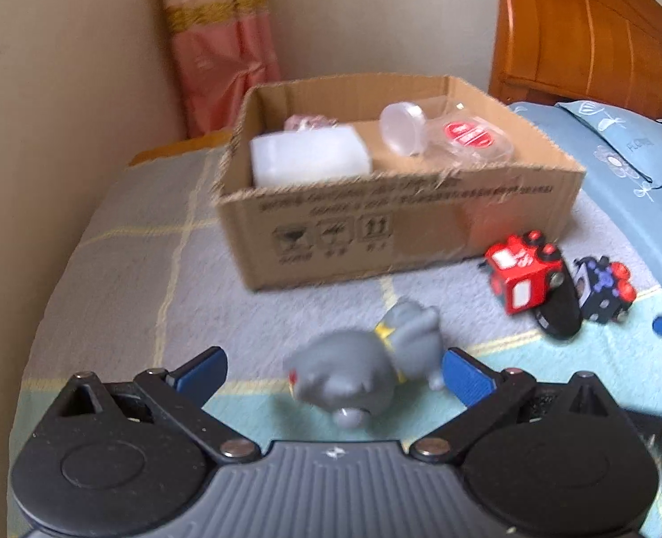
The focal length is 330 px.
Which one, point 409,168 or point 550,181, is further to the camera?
point 409,168

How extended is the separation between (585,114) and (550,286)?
0.942m

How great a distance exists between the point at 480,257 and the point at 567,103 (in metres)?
0.978

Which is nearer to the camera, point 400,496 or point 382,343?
point 400,496

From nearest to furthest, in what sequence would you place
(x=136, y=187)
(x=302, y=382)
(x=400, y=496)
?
(x=400, y=496) < (x=302, y=382) < (x=136, y=187)

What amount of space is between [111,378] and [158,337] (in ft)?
0.146

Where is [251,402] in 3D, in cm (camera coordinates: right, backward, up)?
(-4.4, -16.9, -7.3)

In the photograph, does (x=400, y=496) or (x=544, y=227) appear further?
(x=544, y=227)

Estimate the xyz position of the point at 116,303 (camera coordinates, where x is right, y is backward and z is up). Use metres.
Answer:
(-0.164, -0.214, -0.026)

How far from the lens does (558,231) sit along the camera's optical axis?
0.218m

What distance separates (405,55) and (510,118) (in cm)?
83.3

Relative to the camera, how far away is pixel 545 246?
7.12 inches

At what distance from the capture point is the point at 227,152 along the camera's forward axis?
199 mm

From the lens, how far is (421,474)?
0.051 m

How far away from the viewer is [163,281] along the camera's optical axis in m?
0.229

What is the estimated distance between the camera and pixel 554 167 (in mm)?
175

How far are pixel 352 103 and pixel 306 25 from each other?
2.260 feet

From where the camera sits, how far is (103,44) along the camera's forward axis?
0.332m

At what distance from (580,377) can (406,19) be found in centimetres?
109.1

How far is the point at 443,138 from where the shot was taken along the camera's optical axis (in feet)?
0.818

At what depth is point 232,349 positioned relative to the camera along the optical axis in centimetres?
19.1

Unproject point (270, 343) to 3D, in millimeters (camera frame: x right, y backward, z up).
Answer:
(-36, -193, -45)

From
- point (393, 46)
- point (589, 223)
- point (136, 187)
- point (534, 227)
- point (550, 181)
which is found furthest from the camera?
point (393, 46)
